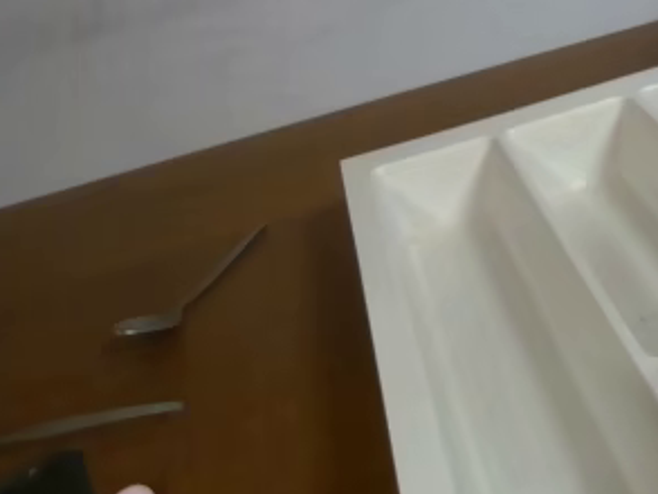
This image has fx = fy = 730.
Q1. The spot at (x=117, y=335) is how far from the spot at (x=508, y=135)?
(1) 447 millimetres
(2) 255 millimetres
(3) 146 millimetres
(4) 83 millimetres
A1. 2

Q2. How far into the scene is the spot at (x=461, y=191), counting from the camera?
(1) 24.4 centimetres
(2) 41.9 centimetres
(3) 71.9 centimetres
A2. 2

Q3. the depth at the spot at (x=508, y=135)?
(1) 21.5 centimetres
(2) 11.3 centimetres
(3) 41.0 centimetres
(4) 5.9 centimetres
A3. 3

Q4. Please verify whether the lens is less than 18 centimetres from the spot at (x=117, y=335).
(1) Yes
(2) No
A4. 2

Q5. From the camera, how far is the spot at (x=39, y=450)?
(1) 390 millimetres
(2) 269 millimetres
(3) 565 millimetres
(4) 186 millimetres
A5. 1

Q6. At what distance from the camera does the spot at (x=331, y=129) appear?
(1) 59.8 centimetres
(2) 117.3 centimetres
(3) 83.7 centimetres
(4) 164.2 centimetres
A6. 1

